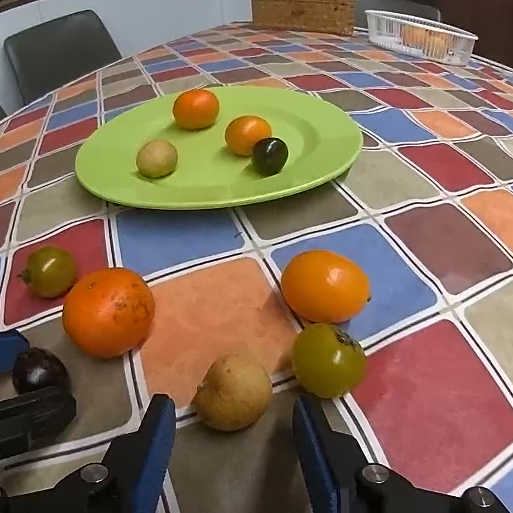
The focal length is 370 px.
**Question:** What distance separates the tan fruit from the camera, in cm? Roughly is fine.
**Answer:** 12

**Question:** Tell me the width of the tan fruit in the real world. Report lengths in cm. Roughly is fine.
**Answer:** 3

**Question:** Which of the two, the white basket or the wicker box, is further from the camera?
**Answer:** wicker box

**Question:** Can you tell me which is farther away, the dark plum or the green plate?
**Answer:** green plate

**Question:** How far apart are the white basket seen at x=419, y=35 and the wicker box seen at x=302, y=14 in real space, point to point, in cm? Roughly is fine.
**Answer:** 32

